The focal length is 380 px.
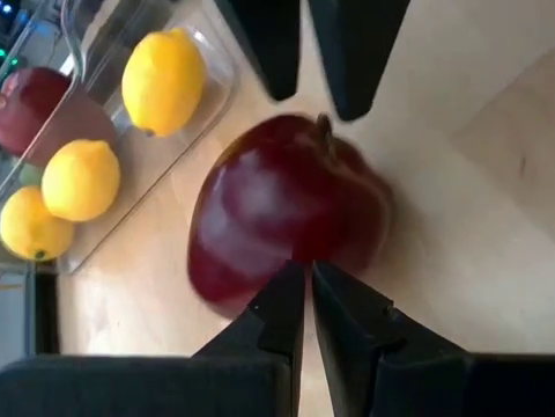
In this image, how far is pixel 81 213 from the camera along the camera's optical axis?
11.04 inches

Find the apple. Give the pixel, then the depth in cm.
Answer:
(288, 214), 11.6 cm

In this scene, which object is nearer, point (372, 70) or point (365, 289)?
point (365, 289)

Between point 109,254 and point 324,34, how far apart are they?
25.0 centimetres

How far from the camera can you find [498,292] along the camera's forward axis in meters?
0.126

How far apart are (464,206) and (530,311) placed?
0.042 meters

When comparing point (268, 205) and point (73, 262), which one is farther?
point (73, 262)

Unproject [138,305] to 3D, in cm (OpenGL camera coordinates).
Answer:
(-9.2, -6.4, -24.7)

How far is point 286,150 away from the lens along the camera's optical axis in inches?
4.75

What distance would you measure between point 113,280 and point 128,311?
0.034 meters

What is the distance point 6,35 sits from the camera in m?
3.786

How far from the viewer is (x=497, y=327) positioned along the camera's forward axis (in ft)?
0.402

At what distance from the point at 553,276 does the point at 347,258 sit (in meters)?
0.065

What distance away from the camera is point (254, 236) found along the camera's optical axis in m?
0.120

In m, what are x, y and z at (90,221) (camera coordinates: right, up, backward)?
(-0.154, -0.011, -0.308)

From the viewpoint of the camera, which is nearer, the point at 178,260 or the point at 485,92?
the point at 485,92

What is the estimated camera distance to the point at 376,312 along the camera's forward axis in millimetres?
70

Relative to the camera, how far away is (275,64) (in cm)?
13.6
